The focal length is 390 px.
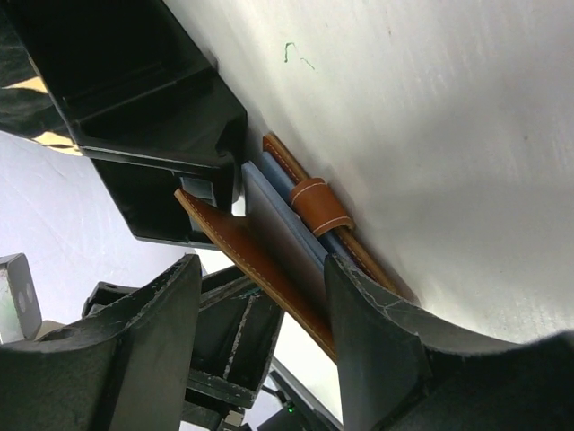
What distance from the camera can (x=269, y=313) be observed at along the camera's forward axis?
0.231 metres

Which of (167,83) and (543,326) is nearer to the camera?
(543,326)

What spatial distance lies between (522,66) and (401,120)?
36 millimetres

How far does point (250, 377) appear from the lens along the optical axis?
21.8 cm

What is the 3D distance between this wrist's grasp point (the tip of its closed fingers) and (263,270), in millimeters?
39

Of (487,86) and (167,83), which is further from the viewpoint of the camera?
(167,83)

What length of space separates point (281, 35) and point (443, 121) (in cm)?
7.0

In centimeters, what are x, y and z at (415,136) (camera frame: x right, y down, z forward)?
(3.5, -2.1, 10.7)

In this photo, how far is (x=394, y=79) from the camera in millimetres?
103

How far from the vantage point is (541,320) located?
0.102 meters

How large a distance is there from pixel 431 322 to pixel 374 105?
6.3 cm

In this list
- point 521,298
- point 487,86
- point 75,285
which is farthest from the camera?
point 75,285

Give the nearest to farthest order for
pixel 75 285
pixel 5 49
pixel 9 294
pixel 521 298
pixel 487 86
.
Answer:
1. pixel 487 86
2. pixel 521 298
3. pixel 9 294
4. pixel 5 49
5. pixel 75 285

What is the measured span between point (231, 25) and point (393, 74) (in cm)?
9.1

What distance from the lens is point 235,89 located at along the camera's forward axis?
7.58 inches

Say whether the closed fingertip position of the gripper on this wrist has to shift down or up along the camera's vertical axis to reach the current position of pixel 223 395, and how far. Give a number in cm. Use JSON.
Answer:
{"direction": "down", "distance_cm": 8.0}

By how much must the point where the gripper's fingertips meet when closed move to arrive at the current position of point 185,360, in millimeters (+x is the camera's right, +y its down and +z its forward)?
(-21, 27, -32)

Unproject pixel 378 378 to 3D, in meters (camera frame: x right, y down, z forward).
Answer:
(0.019, 0.034, 0.081)

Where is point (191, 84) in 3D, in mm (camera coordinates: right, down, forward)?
(-48, -66, 192)

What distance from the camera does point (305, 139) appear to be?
0.158 metres

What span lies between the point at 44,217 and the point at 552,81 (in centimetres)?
72.1

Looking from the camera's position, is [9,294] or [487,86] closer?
[487,86]

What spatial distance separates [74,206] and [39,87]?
1.108 feet

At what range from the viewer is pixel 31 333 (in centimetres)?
19.1

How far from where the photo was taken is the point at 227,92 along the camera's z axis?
0.197m

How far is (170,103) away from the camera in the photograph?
188 mm

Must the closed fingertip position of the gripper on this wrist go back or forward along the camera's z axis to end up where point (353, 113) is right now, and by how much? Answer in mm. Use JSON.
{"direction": "back", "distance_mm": 25}
